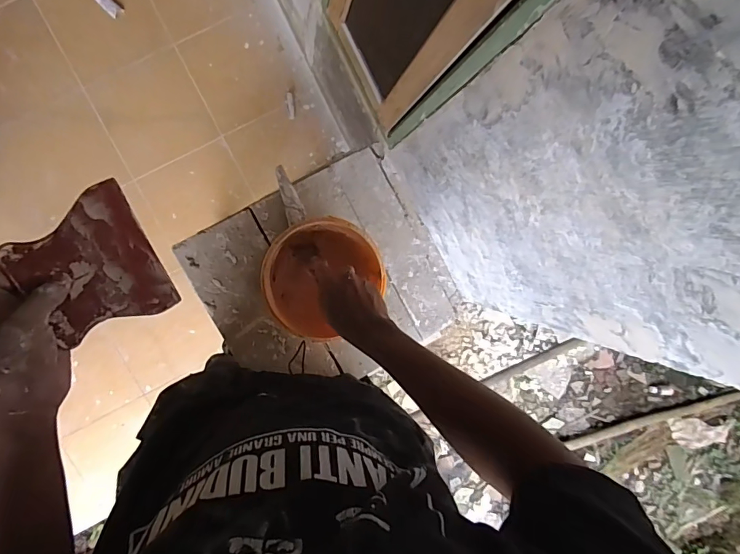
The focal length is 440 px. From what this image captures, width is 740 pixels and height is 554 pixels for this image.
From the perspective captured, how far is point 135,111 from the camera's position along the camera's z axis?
161.3 centimetres

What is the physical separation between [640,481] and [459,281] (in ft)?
5.349

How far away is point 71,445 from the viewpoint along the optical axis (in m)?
1.609

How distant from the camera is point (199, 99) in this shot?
66.06 inches

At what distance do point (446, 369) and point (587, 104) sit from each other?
0.407 metres

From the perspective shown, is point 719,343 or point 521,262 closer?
point 719,343

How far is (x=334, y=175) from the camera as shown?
2.412 ft

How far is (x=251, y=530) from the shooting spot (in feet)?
0.846

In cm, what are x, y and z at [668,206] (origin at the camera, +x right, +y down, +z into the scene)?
(36.4, -8.8, 58.9)

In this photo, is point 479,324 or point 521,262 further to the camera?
point 479,324

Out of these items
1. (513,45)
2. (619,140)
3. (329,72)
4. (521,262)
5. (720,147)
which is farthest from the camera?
(329,72)

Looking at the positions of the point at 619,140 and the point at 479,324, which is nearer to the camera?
the point at 619,140

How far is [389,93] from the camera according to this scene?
1185 mm

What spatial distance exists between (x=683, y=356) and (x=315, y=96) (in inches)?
59.15

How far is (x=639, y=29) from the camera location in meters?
0.507

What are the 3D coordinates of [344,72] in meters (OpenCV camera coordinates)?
(-0.086, -0.653, 1.406)

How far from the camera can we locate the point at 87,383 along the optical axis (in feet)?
5.383

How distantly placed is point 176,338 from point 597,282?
1.547 meters

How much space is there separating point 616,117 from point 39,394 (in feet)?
2.232

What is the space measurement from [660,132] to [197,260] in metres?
0.645

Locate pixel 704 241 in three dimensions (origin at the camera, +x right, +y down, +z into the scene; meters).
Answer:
(0.392, -0.042, 0.572)

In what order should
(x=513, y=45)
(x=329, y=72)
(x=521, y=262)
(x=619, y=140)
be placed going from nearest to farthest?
(x=619, y=140) → (x=513, y=45) → (x=521, y=262) → (x=329, y=72)

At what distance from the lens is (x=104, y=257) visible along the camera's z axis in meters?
0.352
